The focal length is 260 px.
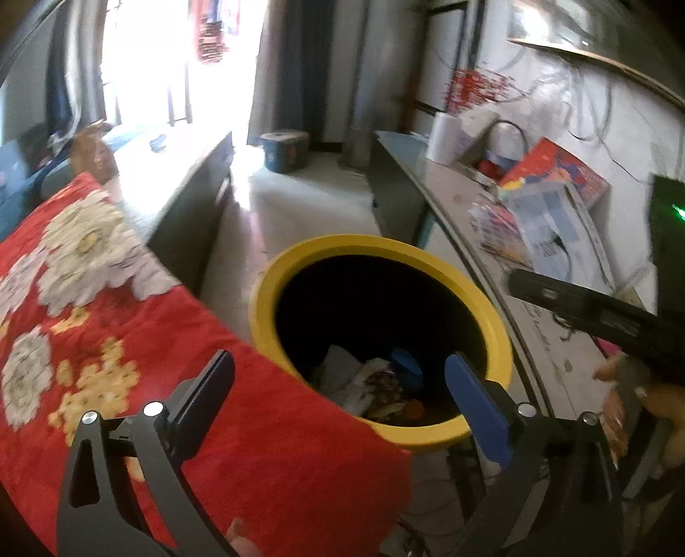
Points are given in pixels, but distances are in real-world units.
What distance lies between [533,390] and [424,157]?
0.874 metres

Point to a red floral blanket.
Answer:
(86,300)

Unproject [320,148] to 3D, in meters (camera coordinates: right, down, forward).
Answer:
(-0.156, -1.033, 1.853)

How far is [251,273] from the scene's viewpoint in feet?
3.251

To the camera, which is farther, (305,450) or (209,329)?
(209,329)

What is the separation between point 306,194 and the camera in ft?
4.760

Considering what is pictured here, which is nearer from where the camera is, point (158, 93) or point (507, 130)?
point (507, 130)

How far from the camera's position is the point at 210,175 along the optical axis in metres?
0.899

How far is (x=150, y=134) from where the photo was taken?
1048 millimetres

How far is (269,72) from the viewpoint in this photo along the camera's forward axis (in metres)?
1.324

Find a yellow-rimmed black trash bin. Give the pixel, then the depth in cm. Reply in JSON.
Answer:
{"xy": [431, 260], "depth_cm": 33.7}

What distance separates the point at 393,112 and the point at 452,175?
3.333 feet

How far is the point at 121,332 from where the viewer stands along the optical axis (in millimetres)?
140

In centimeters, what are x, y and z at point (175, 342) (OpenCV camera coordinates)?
(-10.7, 3.9, 14.3)

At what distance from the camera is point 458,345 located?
0.305 meters

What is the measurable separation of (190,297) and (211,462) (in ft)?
0.384

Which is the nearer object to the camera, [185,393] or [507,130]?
[185,393]

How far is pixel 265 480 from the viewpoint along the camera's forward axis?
9.6 cm

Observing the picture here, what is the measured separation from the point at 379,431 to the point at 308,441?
2.34 inches
